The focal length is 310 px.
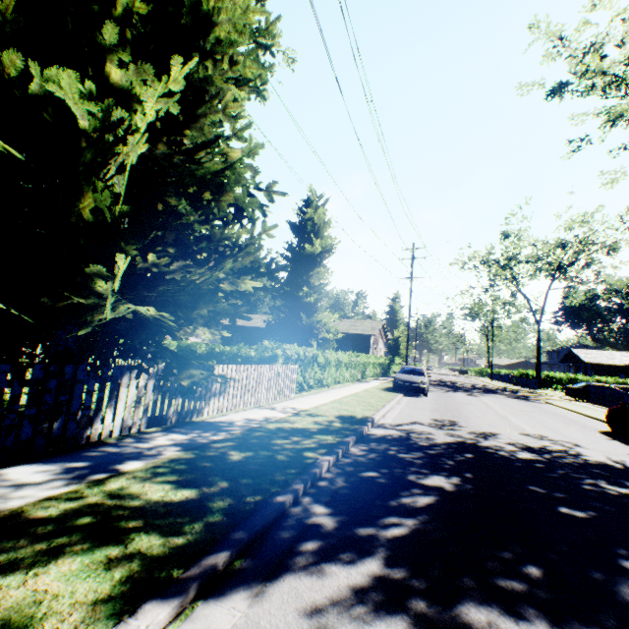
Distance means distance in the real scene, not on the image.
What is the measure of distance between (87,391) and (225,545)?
3.72 metres

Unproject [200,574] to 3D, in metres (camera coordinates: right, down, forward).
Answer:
(-0.85, 1.94, 2.35)

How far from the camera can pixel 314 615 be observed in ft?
7.27

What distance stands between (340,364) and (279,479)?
15.5 metres

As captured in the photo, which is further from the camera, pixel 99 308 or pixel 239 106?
pixel 239 106

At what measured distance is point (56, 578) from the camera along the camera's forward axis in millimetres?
2180

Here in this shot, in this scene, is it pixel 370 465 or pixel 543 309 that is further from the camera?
pixel 543 309

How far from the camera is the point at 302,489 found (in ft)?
13.4

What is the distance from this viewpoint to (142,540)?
268cm

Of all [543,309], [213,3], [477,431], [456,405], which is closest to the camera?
[213,3]

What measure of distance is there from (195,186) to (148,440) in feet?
13.8

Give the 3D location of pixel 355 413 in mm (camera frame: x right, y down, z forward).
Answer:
(1271, 3077, 9797)

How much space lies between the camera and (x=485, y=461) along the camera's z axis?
6.31 meters

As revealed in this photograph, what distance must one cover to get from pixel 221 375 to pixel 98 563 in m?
2.81

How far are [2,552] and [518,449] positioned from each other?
9.01 metres

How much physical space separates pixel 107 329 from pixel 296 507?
3.52 m

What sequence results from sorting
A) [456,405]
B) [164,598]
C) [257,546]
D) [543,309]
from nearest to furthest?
[164,598], [257,546], [456,405], [543,309]

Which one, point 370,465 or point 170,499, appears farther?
point 370,465

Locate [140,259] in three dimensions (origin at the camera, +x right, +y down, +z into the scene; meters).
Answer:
(-2.65, -0.83, 4.78)

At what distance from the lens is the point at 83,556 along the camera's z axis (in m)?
2.41

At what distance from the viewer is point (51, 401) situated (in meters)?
4.52

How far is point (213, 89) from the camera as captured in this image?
5.97 metres

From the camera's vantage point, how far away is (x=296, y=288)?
3456cm
